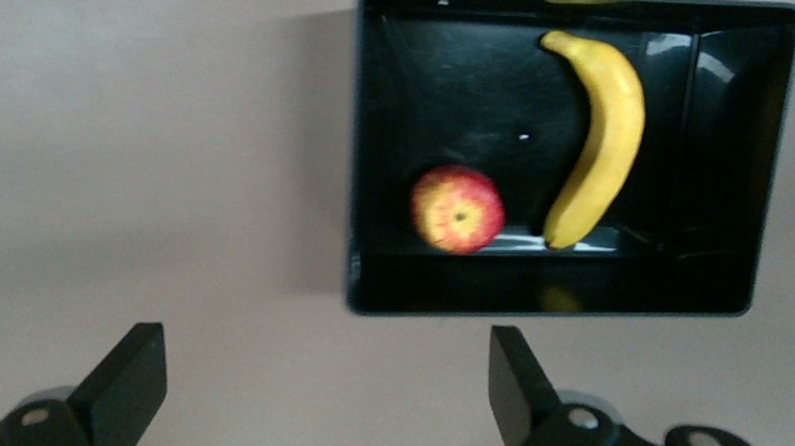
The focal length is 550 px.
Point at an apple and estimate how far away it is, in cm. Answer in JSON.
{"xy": [457, 205], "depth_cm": 43.6}
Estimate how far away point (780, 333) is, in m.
0.548
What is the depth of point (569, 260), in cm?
50.9
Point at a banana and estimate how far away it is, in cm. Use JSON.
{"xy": [607, 75], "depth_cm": 45.4}
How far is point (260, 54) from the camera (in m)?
0.468
